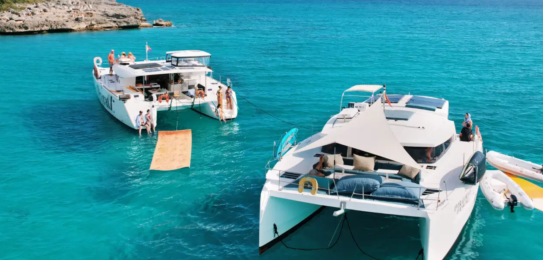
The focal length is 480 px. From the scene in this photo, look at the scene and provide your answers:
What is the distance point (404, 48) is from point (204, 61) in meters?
33.2

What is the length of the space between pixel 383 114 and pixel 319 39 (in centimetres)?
5177

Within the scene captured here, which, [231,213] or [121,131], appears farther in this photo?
[121,131]

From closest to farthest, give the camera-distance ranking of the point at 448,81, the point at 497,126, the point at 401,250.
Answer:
the point at 401,250 → the point at 497,126 → the point at 448,81

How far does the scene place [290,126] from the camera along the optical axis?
2594 cm

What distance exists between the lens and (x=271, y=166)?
17.5m

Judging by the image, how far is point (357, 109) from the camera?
18.2m

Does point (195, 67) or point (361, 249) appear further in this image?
point (195, 67)

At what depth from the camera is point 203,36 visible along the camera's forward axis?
69.9 meters

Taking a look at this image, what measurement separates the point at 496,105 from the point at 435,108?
1400 cm

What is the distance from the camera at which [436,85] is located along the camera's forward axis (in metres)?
35.6

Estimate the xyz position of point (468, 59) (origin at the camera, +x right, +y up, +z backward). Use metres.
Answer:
(20.36, 7.31, -47.68)

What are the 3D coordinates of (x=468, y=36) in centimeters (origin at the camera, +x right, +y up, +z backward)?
(2956, 1403, -6958)

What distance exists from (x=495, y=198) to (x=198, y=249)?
918cm

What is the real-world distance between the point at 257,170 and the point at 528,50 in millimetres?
47729

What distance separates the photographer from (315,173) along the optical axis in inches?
548

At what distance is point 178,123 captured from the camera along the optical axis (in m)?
26.7

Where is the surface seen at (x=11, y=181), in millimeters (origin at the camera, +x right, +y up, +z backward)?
(-9884, -1965, -18939)

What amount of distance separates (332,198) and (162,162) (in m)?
10.0

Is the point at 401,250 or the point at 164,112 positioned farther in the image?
the point at 164,112

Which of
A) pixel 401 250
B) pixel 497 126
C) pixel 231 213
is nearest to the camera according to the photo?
pixel 401 250

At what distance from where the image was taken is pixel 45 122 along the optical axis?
27.0 meters

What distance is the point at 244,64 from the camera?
44821mm
